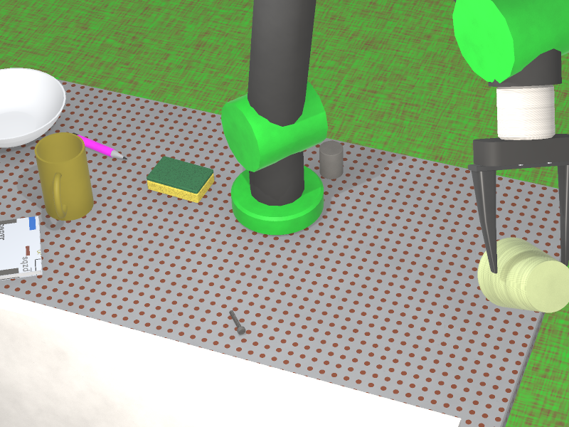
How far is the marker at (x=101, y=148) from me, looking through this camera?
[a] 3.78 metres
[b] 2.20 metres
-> b
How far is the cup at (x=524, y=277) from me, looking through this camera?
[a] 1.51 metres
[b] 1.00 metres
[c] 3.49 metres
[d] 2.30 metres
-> a
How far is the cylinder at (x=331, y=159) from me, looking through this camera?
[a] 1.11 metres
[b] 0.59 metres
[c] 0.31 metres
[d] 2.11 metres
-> d
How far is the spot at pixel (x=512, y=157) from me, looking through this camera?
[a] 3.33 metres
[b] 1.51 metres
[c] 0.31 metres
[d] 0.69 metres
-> b
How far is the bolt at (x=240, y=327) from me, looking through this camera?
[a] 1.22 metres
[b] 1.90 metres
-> b
